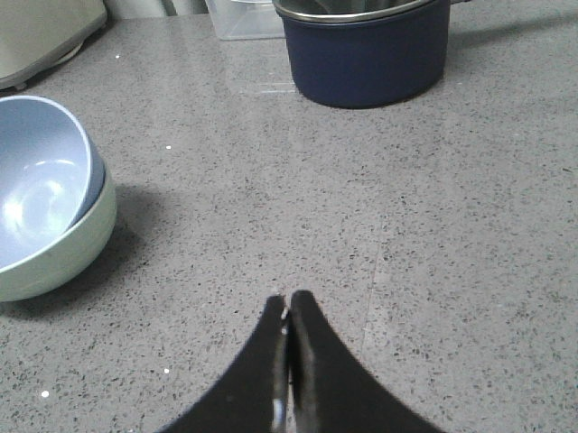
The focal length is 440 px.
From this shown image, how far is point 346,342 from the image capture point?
0.250 m

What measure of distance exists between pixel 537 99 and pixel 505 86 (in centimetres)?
3.3

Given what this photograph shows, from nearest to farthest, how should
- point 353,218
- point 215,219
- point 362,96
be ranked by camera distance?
point 353,218
point 215,219
point 362,96

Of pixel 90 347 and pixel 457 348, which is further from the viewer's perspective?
pixel 90 347

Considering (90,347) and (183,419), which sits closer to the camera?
(183,419)

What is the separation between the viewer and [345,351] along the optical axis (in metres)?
0.084

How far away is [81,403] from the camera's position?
0.252 metres

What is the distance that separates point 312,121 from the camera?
0.418m

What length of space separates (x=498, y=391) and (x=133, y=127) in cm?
40.2

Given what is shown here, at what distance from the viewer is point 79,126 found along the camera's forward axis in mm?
305

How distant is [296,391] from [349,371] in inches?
0.76

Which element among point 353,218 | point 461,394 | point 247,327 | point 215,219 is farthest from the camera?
point 215,219

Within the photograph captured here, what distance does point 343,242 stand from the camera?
0.303m

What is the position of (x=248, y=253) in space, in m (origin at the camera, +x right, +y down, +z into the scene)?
(-0.026, 0.033, 0.311)

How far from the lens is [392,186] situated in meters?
0.335

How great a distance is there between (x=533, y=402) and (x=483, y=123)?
231 mm

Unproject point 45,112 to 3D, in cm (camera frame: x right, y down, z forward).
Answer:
(-17.3, -6.8, 32.4)

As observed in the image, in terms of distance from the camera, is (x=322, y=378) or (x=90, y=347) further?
(x=90, y=347)

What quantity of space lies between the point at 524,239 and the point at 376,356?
12.2cm

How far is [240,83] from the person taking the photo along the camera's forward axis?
1.636 ft

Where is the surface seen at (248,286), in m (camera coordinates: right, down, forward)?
(-0.024, 0.053, 0.290)

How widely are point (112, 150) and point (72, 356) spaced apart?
0.744 ft

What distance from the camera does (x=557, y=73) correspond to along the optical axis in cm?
40.3
